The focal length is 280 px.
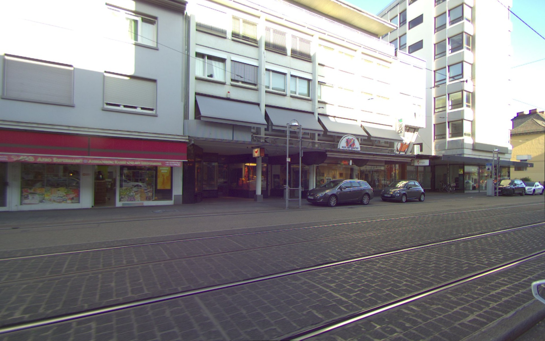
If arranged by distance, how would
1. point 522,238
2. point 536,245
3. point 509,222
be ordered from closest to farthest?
point 536,245, point 522,238, point 509,222

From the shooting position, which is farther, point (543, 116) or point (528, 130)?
point (543, 116)

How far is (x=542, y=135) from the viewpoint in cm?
4442

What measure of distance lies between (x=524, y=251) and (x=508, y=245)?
0.55 metres

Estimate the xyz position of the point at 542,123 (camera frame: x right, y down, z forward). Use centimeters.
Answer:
(4644, -814, 4844)

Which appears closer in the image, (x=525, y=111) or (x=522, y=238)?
(x=522, y=238)

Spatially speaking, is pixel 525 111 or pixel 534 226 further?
pixel 525 111

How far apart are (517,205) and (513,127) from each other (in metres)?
44.2

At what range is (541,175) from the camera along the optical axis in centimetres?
4448

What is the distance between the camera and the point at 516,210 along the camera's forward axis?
12.9m

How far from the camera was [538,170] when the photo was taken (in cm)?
4476

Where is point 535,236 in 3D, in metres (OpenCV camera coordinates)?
(6.49, 1.53, 6.95)

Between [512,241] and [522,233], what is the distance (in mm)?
1431

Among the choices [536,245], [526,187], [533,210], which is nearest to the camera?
[536,245]

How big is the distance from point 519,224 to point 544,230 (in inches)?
53.3

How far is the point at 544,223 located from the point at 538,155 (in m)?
49.1

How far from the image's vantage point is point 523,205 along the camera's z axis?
1511cm

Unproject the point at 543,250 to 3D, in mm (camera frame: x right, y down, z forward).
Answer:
(5396, 1507, 5611)

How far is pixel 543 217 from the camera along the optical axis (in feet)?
34.0

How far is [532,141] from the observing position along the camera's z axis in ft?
149

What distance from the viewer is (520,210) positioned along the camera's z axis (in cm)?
1282

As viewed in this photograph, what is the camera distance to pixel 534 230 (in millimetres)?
7687

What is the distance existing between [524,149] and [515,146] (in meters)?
1.30
